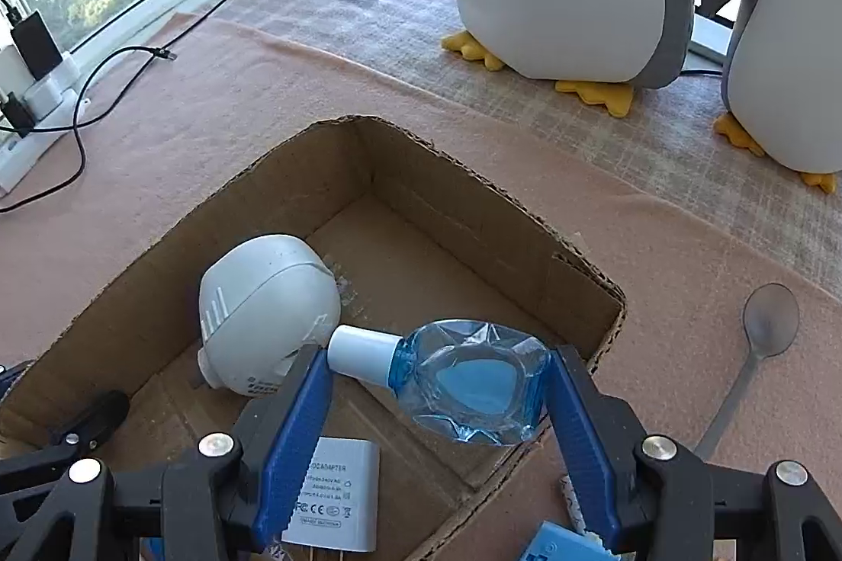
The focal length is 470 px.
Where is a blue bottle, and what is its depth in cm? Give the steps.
Location: (465, 379)
Endpoints: (328, 357), (541, 393)
Apparent size = √((541 - 328)² + (393 - 357)²) = 216 px
Physical size ≈ 5.2 cm
Depth = focal length · physical size / apparent size = 470 · 5.2 / 216 = 11.3 cm
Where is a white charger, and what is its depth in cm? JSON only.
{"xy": [332, 497], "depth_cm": 15.7}
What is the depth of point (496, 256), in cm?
21.4
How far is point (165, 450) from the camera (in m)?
0.19
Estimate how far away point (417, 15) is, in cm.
39.2
